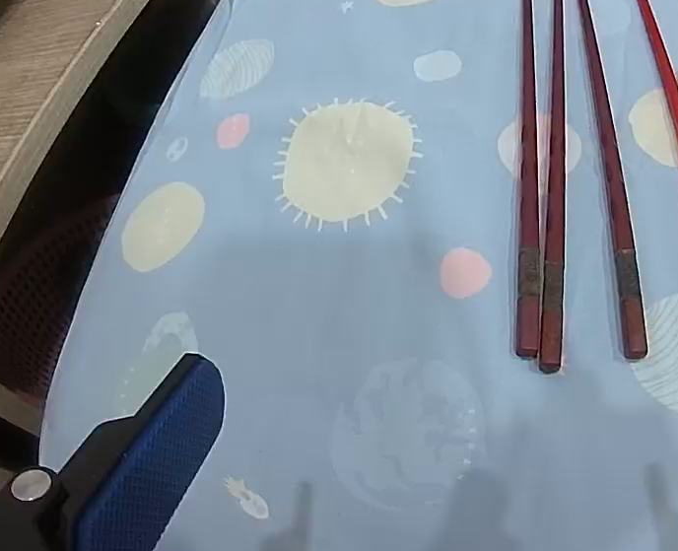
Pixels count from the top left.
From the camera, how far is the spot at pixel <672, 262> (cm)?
about 19.3cm

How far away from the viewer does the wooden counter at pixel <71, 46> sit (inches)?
about 12.2in

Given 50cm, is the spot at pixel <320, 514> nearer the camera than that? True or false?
true

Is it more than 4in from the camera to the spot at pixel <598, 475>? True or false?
true

